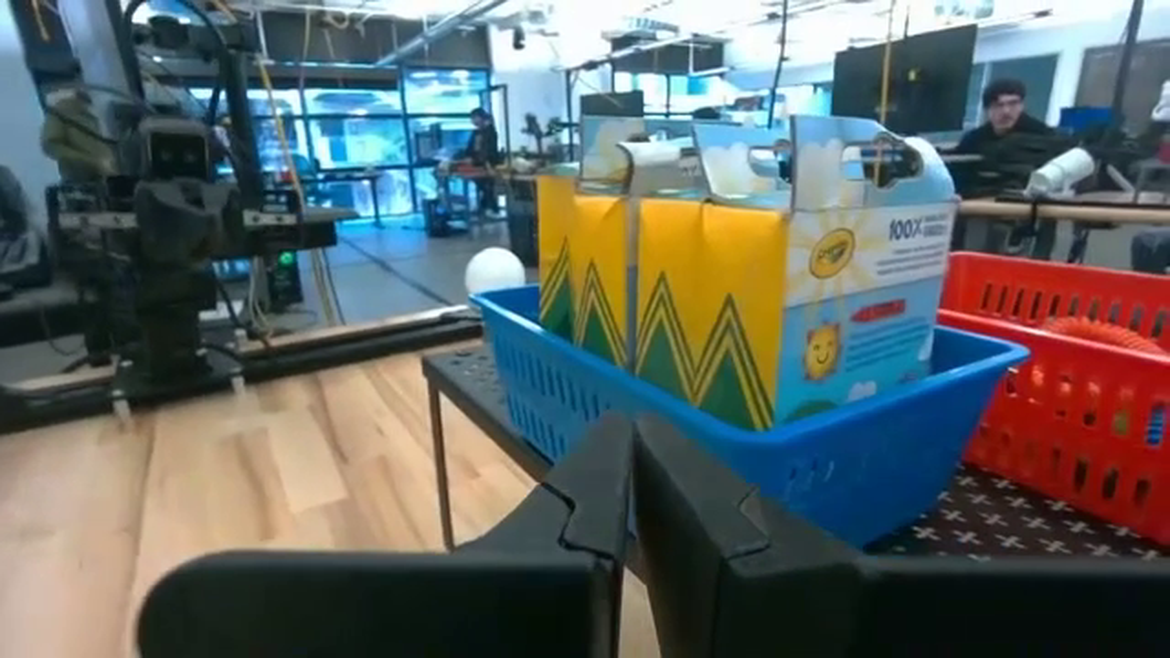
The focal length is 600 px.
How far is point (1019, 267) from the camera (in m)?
0.271
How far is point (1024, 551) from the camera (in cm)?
16.7
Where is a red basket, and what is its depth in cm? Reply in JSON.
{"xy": [1070, 437], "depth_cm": 17.8}
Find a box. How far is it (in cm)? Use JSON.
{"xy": [790, 267], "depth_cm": 12.7}
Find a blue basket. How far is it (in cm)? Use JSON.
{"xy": [854, 465], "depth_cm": 13.6}
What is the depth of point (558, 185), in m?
0.194
